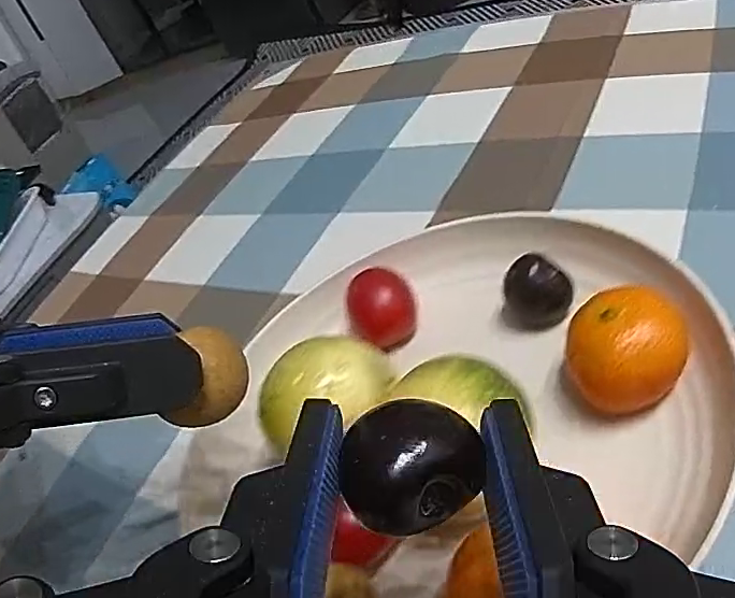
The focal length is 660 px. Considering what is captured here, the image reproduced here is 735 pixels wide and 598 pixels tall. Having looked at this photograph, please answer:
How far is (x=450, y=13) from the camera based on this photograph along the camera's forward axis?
1827mm

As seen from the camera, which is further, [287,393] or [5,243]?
[5,243]

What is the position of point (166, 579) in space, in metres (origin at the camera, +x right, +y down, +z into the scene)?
(-0.025, 0.034, 0.073)

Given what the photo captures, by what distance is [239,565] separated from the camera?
0.254 ft

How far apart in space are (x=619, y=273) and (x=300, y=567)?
18.8 centimetres

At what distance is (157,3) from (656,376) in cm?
290.0

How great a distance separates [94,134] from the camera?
8.920 ft

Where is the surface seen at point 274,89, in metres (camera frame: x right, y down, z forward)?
(-0.088, -0.192, 0.588)

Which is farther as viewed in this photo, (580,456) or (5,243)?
(5,243)

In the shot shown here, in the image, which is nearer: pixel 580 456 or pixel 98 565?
pixel 580 456

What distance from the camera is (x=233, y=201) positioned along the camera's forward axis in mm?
447

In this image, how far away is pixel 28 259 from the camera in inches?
32.14

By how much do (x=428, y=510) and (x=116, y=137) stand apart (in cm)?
269.9

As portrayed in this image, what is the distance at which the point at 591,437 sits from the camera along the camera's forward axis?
0.204 meters

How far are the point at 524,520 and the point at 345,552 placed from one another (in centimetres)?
12.0

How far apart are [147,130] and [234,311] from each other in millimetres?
2200

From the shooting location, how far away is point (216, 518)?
0.738ft

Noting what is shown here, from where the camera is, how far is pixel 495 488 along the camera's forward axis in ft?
0.325

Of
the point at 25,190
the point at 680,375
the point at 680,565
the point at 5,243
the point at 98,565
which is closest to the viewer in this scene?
the point at 680,565

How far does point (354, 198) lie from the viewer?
15.13 inches

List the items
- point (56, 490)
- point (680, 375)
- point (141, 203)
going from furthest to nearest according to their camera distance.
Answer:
point (141, 203) → point (56, 490) → point (680, 375)

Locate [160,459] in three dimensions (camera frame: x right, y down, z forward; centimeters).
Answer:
(-9.6, 7.5, 29.0)

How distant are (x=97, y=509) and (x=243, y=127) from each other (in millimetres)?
362
